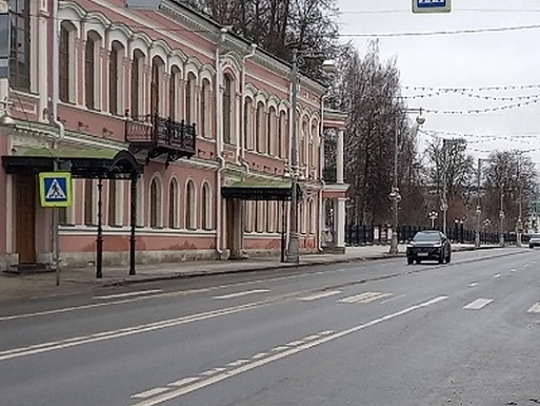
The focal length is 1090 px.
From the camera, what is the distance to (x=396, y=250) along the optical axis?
2678 inches

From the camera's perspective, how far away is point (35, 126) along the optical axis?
33.8m

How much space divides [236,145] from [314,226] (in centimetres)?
1488

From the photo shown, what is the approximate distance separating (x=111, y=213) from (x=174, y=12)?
10001 mm

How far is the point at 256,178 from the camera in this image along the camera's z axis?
56.3 metres

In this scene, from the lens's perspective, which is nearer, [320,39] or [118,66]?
[118,66]

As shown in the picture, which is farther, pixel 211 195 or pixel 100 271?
pixel 211 195

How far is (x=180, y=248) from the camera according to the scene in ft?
152

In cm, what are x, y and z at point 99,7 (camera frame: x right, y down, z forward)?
(-602, -687, 3850)

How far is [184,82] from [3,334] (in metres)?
32.2

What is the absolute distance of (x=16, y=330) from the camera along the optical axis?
643 inches

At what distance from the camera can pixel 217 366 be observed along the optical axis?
1253 cm

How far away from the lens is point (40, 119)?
113 ft

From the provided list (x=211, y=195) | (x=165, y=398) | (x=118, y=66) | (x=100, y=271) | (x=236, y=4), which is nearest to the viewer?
(x=165, y=398)

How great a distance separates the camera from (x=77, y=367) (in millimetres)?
12143

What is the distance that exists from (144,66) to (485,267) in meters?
17.1

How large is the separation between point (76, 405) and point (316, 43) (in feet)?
187

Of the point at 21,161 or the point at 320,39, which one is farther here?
the point at 320,39

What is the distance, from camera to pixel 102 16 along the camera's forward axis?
38.7 meters

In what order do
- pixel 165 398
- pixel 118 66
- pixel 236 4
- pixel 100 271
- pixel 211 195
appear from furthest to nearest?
pixel 236 4 > pixel 211 195 > pixel 118 66 > pixel 100 271 > pixel 165 398

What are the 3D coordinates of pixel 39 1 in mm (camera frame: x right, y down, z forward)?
(-7201, -6279, 34041)

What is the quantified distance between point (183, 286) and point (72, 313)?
10442 mm

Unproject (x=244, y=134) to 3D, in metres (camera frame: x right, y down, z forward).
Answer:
(-1.27, -3.43, 54.92)
